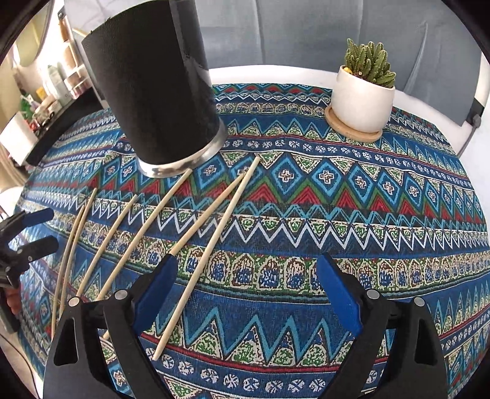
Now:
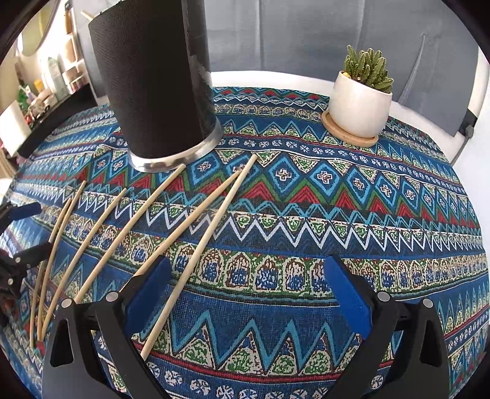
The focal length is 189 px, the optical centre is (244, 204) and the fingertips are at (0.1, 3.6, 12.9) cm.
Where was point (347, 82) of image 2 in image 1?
[348, 78]
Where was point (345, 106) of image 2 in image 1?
[347, 103]
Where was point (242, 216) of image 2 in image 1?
[247, 219]
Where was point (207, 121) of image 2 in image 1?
[211, 123]
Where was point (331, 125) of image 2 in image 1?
[334, 121]
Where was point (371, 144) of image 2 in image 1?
[375, 139]
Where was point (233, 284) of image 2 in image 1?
[238, 283]
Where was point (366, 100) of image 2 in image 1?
[367, 96]
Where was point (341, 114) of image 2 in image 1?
[343, 111]
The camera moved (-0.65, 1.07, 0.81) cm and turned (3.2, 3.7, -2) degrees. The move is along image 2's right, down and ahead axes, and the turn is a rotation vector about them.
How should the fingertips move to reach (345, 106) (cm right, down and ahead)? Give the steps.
Same point in image 1: (347, 103)
Lens distortion: significant, but it mostly cancels in the depth
With the camera's turn undone = (347, 103) rotated by (-3.2, -3.7, 2) degrees = (332, 122)
Disparity in y = 122 - 106 = 16 px
Pixels from centre = 122 - 204 = -82 px
Depth = (focal length · move down - pixels from centre · move ahead) / disparity = (189 · 1.07 - (-82) · 0.81) / 16 = (202.23 - (-66.42)) / 16 = 268.65 / 16 = 16.8 cm
Right of the camera ≈ 11.3 cm
Down from the camera ≈ -10.9 cm
Offset = (right, down, depth) - fingertips = (11.3, -10.9, 16.8) - (0.1, 3.6, 12.9) = (11.2, -14.5, 3.9) cm
Is that point where the fingertips would close? no
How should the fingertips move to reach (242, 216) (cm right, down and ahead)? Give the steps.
Same point in image 1: (247, 219)
Lens distortion: small
With the camera's turn undone = (247, 219) rotated by (-3.2, -3.7, 2) degrees = (234, 230)
Disparity in y = 230 - 216 = 14 px
Pixels from centre = 230 - 204 = 26 px
Depth = (focal length · move down - pixels from centre · move ahead) / disparity = (189 · 1.07 - 26 · 0.81) / 14 = (202.23 - 21.06) / 14 = 181.17 / 14 = 12.9 cm
Right of the camera = (x - centre x) · depth / focal length = (242 - 244) · 12.9 / 189 = -0.1 cm
Down from the camera = (y - centre y) · depth / focal length = (216 - 204) · 12.9 / 189 = 0.8 cm
Offset = (right, down, depth) - fingertips = (-0.1, 0.8, 12.9) - (0.1, 3.6, 12.9) = (-0.2, -2.8, 0.0) cm
Is that point where the fingertips would close? no
